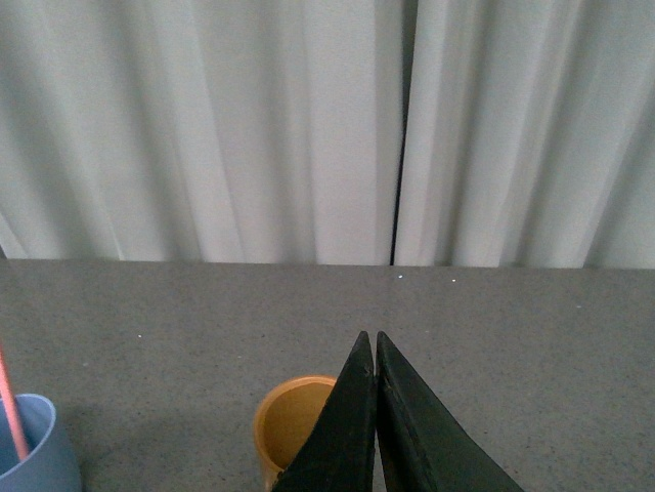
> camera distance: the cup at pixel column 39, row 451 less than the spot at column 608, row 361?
yes
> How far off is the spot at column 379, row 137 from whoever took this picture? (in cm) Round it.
56 centimetres
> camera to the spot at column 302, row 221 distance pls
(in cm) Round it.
68 centimetres
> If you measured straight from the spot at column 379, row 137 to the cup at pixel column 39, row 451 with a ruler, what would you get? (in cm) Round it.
49 centimetres
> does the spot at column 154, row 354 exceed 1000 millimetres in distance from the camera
no
